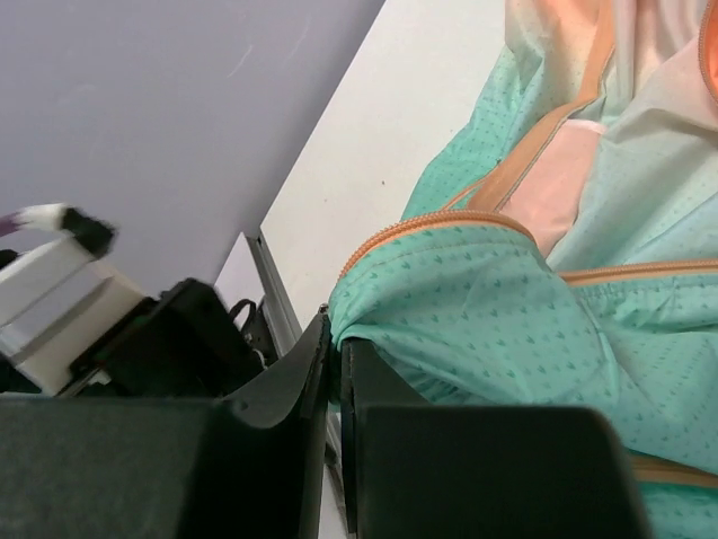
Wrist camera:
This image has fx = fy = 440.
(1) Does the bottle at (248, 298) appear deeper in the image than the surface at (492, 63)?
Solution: I can't tell, because I don't see any bottle.
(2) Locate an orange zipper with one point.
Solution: (437, 224)
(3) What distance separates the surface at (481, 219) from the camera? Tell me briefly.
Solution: The camera is 15.1 cm from the surface at (481, 219).
